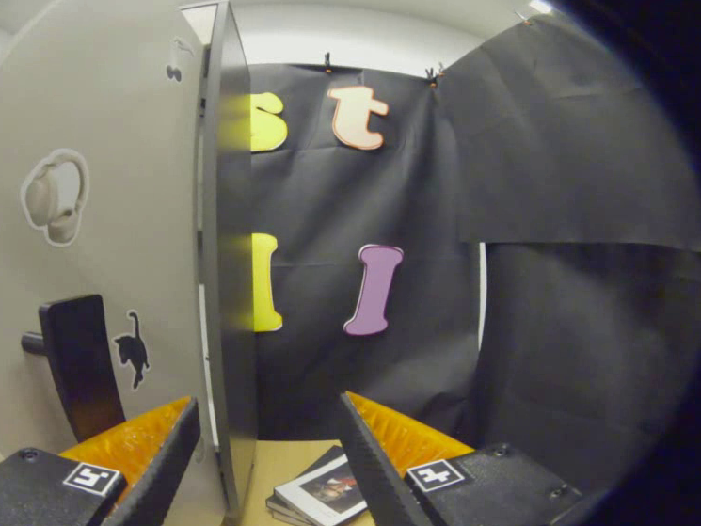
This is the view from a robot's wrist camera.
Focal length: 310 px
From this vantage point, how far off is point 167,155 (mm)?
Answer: 208 millimeters.
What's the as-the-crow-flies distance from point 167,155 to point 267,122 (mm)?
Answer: 736 millimeters.
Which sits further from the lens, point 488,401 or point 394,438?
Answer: Point 488,401.
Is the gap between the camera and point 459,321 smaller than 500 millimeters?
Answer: No.
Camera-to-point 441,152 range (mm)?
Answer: 942 millimeters.
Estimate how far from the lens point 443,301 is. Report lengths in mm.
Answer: 940 millimeters.
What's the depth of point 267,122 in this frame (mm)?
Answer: 825 millimeters.
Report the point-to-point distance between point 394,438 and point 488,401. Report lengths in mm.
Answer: 910 millimeters.
